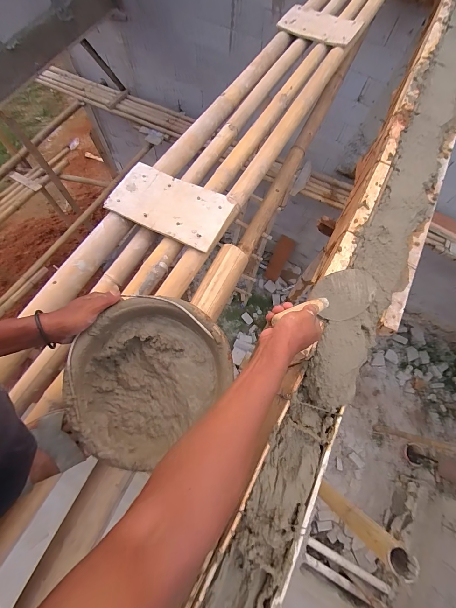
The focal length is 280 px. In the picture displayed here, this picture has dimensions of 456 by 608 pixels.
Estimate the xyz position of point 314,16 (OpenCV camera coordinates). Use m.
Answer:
(0.337, -1.128, 1.016)

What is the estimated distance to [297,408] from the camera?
0.570 m

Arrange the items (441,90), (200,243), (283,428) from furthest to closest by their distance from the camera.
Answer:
(441,90)
(200,243)
(283,428)

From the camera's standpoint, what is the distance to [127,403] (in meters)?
0.489

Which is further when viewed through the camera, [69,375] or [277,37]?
[277,37]

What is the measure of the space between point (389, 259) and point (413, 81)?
628 millimetres

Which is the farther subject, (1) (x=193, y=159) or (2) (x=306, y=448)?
(1) (x=193, y=159)

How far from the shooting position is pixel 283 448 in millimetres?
549

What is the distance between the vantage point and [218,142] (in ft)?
2.752

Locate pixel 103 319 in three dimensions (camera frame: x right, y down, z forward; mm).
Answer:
(-198, 22, 444)

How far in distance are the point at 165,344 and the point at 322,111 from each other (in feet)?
3.809

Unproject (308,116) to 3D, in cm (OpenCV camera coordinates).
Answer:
(32.1, -75.0, 106.6)

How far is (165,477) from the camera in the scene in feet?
0.946

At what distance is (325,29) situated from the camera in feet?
3.402

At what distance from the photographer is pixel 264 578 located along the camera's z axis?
492 mm

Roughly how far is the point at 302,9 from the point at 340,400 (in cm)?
143.0

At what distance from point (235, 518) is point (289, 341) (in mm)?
337

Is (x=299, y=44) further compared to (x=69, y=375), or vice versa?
(x=299, y=44)

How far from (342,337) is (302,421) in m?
0.178

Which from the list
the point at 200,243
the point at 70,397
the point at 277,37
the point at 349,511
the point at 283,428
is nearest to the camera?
the point at 70,397

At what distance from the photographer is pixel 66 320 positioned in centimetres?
41.4

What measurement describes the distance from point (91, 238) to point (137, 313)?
32.9cm

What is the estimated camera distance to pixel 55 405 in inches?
21.92
